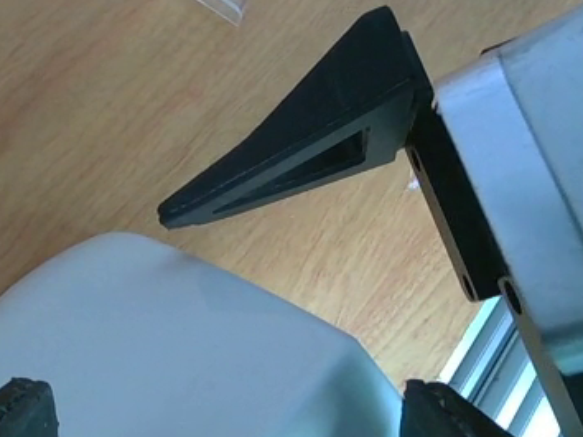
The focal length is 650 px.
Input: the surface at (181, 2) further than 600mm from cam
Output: no
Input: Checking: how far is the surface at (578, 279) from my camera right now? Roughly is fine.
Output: The surface at (578, 279) sits about 8cm away.
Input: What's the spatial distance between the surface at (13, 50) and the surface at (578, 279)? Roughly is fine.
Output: Somewhere around 27cm.
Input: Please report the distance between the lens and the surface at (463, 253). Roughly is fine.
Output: I'd estimate 18cm.
